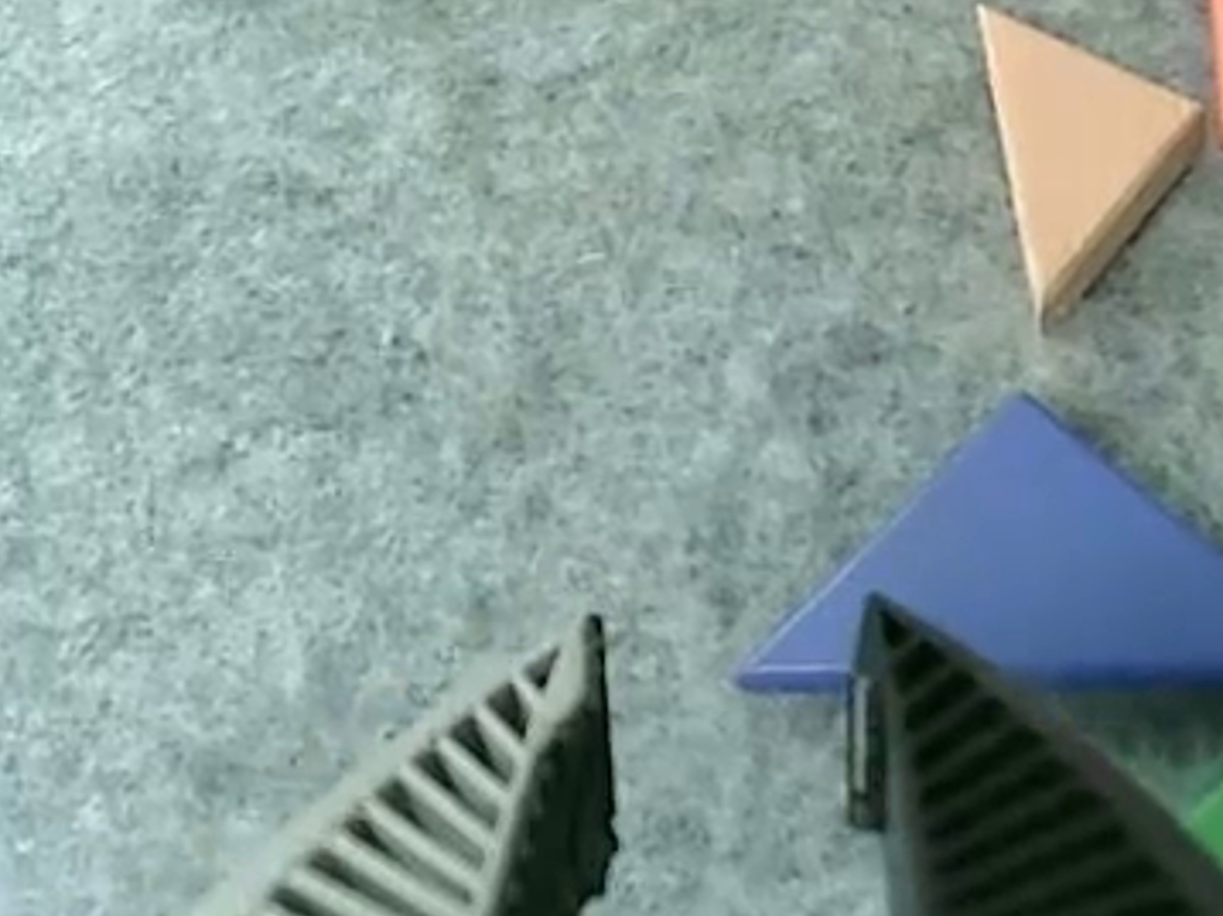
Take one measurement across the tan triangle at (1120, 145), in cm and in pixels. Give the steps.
Actual size ≈ 2.2 cm
Opposite edges: (1009, 166), (1200, 130)
Apparent size = √((1200 − 1009)² + (166 − 130)²) = 194 px
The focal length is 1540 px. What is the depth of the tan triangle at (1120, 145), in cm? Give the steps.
Depth = focal length × actual size ÷ apparent size = 1540 × 2.2 ÷ 194 = 17.5 cm
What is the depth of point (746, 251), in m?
0.197
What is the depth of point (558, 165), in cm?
20.8
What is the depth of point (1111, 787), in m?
0.103
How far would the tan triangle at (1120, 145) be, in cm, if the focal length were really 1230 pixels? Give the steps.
Depth = focal length × actual size ÷ apparent size = 1230 × 2.2 ÷ 194 = 13.9 cm
